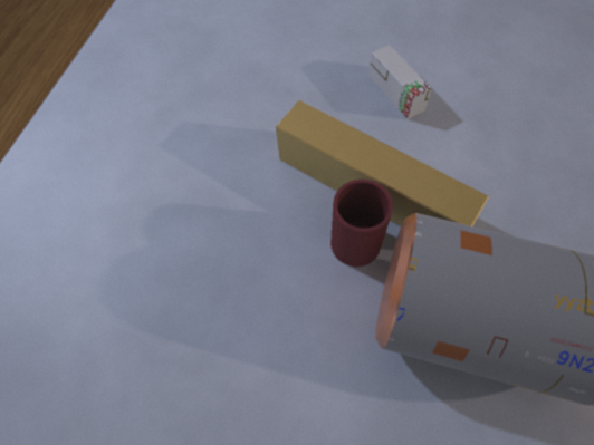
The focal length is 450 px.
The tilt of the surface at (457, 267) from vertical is 88 degrees.
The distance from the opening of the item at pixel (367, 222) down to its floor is 49 millimetres.
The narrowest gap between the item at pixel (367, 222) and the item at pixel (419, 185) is 10 millimetres.
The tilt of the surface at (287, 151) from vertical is 0 degrees.
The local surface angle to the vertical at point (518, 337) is 51 degrees.
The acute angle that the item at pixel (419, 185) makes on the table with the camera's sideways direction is 34 degrees.
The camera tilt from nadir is 27 degrees.
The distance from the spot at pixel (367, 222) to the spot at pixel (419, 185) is 42 millimetres.
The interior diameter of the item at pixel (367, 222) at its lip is 29 millimetres.
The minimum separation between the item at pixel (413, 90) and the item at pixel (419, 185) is 54 millimetres.
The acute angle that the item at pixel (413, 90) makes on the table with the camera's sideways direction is 59 degrees.
